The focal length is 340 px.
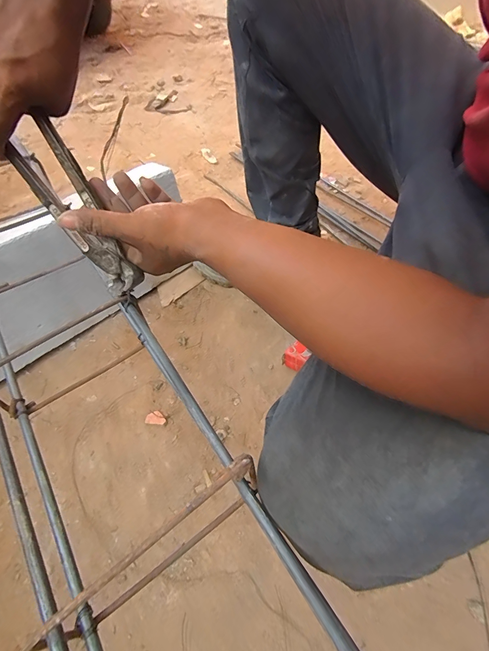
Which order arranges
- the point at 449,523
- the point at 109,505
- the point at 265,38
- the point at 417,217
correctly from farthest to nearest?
the point at 109,505 → the point at 265,38 → the point at 417,217 → the point at 449,523

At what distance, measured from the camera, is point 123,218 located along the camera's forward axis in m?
0.275

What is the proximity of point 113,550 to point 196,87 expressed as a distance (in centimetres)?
183.9

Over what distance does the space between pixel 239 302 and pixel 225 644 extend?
506 mm

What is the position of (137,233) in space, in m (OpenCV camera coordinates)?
(-0.086, -0.074, 0.274)

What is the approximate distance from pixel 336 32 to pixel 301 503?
19.05 inches

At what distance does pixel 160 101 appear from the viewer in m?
1.473

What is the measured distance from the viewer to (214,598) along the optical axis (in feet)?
1.280

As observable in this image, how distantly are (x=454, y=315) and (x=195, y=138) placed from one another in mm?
1279

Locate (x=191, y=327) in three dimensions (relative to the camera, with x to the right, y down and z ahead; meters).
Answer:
(-0.101, 0.004, 0.650)

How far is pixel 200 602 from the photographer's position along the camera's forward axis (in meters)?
0.388

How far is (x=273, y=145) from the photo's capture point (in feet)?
1.520

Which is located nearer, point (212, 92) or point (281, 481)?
point (281, 481)

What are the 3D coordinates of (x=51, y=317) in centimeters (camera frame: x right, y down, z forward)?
(-33.5, -1.4, 59.1)

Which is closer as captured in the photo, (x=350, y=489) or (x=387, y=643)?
(x=350, y=489)

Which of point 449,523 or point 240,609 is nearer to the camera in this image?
point 449,523

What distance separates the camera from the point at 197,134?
4.036ft

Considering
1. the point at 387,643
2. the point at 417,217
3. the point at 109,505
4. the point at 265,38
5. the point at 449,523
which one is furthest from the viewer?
the point at 109,505

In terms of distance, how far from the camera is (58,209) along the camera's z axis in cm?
30.0

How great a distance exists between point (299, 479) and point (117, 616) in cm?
34.5

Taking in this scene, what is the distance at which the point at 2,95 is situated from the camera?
240 mm

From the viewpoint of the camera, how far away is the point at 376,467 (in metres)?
0.187

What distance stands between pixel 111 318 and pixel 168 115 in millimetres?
1103
